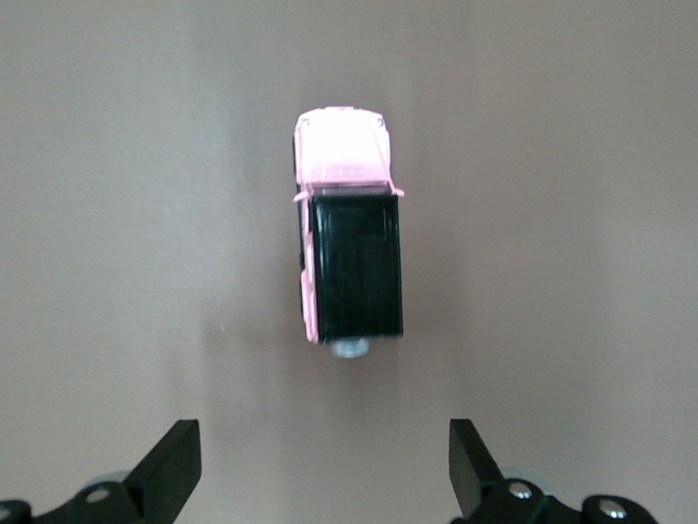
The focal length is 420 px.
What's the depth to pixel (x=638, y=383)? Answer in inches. 11 inches.
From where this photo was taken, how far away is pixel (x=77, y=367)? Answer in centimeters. 23 centimeters.
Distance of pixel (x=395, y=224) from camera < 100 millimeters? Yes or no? No.
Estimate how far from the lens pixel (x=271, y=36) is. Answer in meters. 0.24 meters.
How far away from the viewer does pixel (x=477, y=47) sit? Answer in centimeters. 26 centimeters.
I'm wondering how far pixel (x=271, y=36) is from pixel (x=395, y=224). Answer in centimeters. 14 centimeters.
